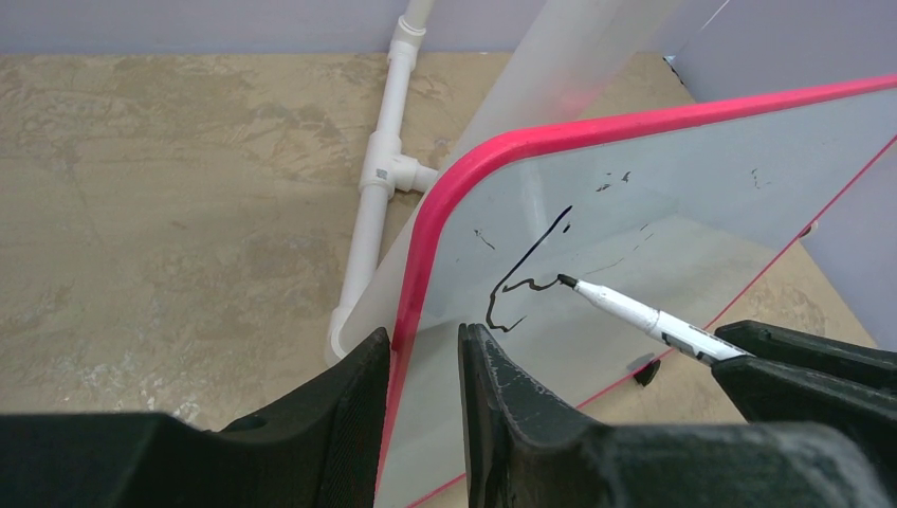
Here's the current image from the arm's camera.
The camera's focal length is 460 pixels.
the marker horizontal offset from tool tip = right: 9.5 centimetres
L/R of the whiteboard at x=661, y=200 w.r.t. gripper = right
axial distance tip to the whiteboard = 5.7 centimetres
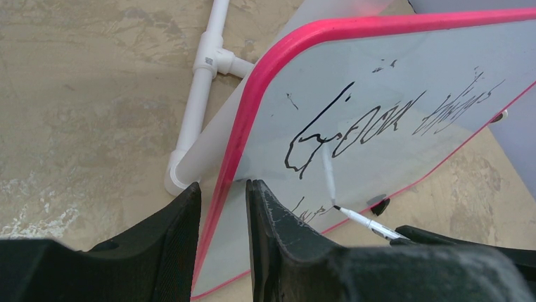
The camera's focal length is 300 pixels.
the whiteboard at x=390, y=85 horizontal offset from tool tip = right: 8.0 centimetres
axial distance tip to the whiteboard = 3.6 centimetres
